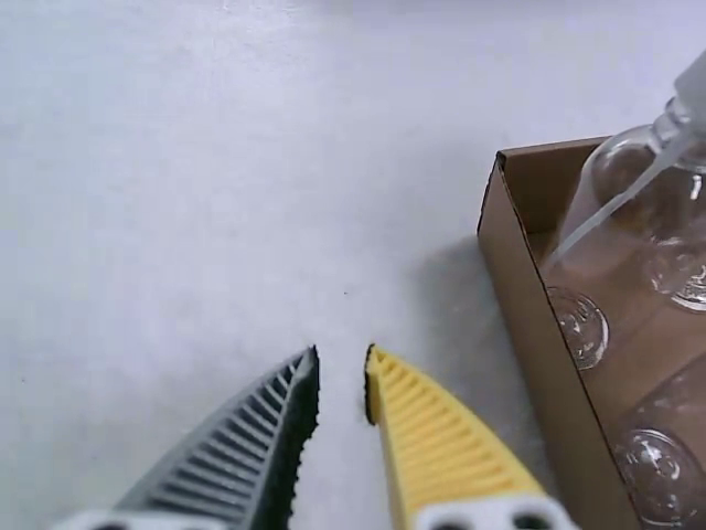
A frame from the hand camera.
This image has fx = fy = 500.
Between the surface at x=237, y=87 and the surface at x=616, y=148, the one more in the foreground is the surface at x=616, y=148.
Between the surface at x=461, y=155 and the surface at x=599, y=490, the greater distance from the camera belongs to the surface at x=461, y=155.
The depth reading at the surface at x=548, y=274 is 21.2 cm.
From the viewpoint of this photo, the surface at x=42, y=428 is 18.6 cm away.
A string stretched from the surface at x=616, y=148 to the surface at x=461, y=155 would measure 12.3 cm.
